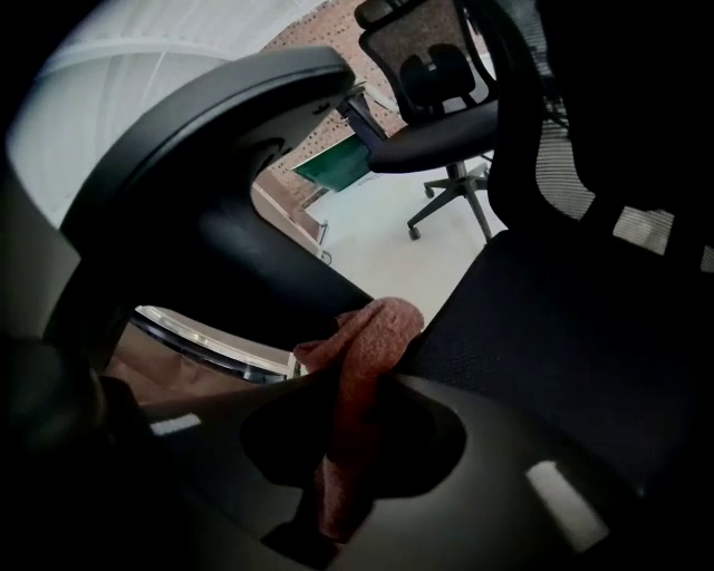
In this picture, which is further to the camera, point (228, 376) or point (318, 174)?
point (318, 174)

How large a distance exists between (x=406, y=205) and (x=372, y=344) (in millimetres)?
1214

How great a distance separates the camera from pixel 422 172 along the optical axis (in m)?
1.241

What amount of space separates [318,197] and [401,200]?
220.1 cm

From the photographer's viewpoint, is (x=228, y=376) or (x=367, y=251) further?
(x=367, y=251)

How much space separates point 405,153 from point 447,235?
45.4cm

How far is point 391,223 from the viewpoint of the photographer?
1.075m

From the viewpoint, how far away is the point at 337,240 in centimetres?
139.7

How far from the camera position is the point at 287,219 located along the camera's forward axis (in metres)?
0.846

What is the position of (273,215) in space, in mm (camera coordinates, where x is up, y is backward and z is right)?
(360, -767, -429)

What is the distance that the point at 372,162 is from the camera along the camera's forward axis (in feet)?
1.822

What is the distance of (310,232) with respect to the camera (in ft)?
3.427

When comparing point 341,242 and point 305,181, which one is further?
point 305,181

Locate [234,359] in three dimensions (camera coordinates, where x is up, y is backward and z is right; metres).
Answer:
(-0.236, -0.444, -0.396)

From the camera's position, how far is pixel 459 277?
61.7cm

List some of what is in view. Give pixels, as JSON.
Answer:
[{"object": "seat", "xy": [557, 336]}, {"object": "reddish cloth", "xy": [362, 346]}, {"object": "armrest", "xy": [224, 99]}]

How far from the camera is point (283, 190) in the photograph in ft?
3.051

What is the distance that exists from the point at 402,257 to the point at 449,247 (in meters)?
0.240
